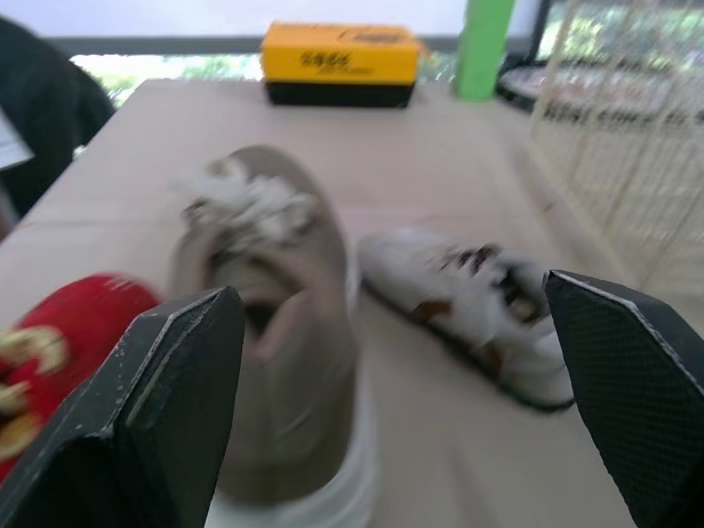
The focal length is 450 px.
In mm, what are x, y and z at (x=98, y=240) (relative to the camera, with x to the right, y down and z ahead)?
(-179, -17, 318)

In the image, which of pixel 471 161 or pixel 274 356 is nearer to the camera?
pixel 274 356

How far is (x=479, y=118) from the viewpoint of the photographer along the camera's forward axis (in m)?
0.539

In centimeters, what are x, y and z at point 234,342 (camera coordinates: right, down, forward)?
(-2.4, 1.6, 9.1)

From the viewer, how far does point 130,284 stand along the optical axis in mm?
228

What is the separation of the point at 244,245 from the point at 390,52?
40.3 centimetres

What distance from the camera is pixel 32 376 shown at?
157mm

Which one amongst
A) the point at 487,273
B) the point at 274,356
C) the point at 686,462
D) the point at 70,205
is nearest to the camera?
the point at 686,462

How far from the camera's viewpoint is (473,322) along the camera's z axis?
0.229m

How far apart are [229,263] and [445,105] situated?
481 millimetres

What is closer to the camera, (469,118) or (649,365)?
(649,365)

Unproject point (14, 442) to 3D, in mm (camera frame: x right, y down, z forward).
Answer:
(-111, 59, 146)

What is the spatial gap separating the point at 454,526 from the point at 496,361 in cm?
8.4

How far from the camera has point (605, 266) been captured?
31.4 centimetres

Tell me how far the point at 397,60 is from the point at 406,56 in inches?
0.41

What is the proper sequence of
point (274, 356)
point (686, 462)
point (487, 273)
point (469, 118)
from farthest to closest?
point (469, 118) > point (487, 273) > point (274, 356) > point (686, 462)

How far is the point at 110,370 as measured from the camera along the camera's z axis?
0.062 metres

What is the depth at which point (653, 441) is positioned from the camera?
0.066 m

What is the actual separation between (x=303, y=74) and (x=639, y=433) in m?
0.517

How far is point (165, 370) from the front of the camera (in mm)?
64

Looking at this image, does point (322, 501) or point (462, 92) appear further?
point (462, 92)

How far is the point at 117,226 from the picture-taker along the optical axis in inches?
13.08
